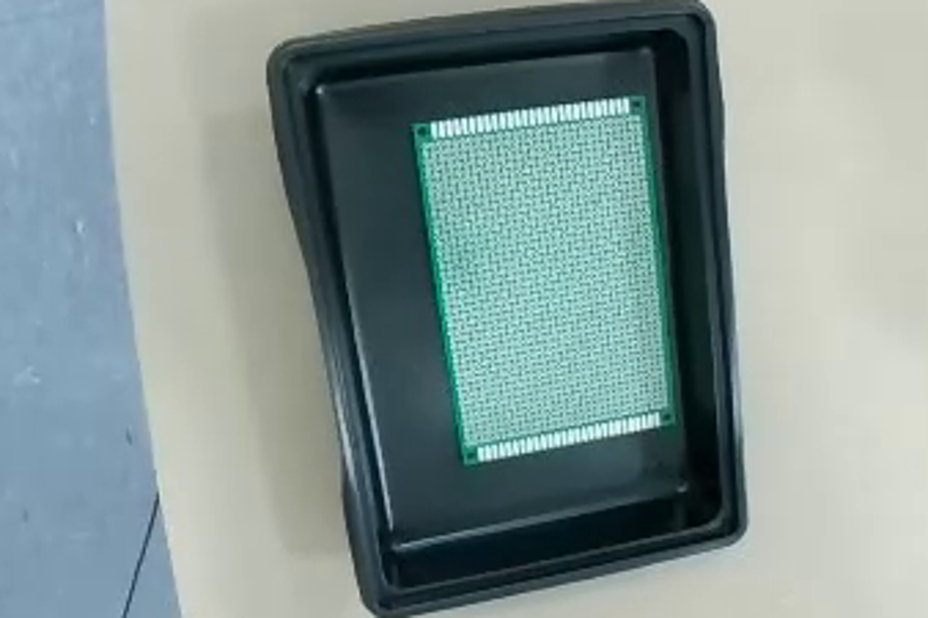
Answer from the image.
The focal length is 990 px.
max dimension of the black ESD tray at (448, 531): 7.5 in
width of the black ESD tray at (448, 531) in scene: 5.2 in
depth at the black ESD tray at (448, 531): 13.8 in
